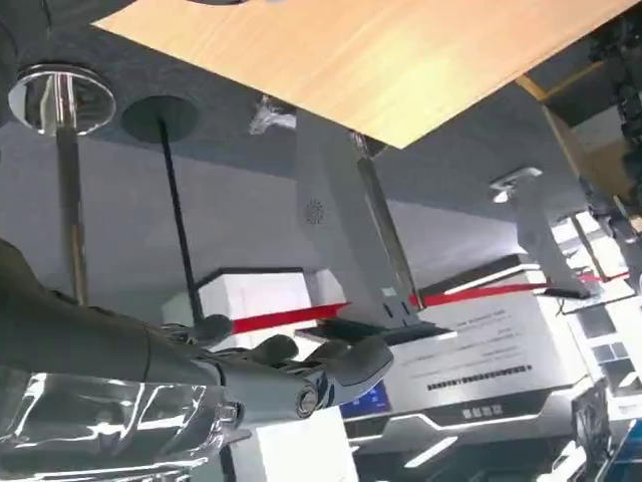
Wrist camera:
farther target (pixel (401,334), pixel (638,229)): pixel (638,229)
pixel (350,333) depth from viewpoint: 4.6 feet
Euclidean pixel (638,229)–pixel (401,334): 4.4 feet
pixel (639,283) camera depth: 5.8 feet
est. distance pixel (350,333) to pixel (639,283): 4.0 feet
